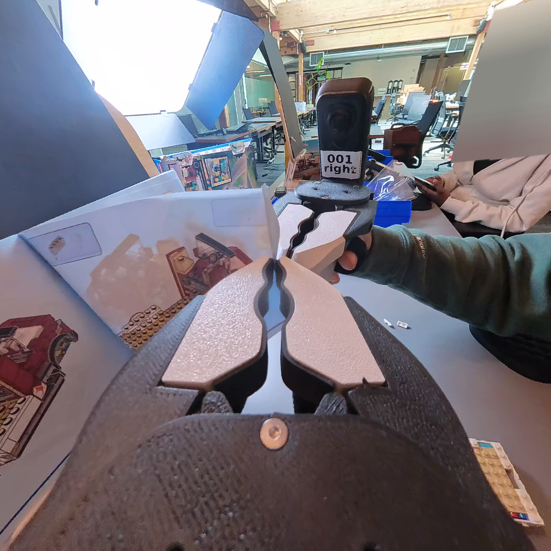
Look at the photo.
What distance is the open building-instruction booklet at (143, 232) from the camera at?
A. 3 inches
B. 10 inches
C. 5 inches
C
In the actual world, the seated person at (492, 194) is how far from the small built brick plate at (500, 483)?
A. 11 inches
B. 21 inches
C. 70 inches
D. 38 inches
D
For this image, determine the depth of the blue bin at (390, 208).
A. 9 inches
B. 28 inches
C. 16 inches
B
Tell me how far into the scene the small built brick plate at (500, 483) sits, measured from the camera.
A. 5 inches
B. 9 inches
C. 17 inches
B
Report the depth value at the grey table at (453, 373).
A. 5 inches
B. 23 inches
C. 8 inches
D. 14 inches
D
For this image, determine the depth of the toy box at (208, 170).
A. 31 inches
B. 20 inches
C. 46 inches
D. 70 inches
B
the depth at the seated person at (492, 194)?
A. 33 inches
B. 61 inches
A
